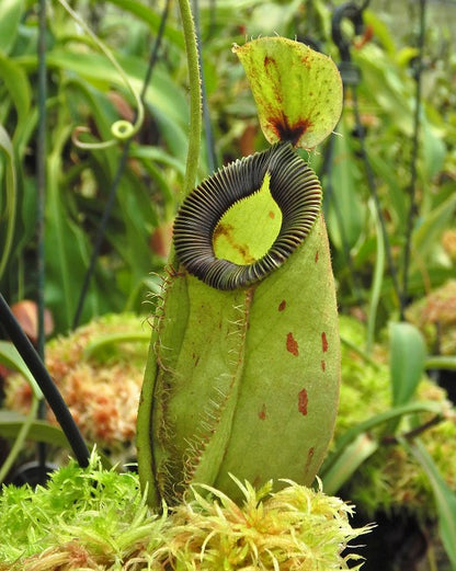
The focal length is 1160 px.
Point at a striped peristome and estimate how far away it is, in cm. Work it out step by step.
Location: (236, 189)
Edge pixels: (183, 265), (308, 166)
Apparent span = √((308 − 183)² + (265 − 166)²) = 159 px
Actual span ≈ 5.0 cm
Depth = focal length × actual span / apparent span = 1160 × 5.0 / 159 = 36.5 cm
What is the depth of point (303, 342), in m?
0.359
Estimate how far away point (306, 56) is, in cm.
35.0
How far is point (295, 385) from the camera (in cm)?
35.9
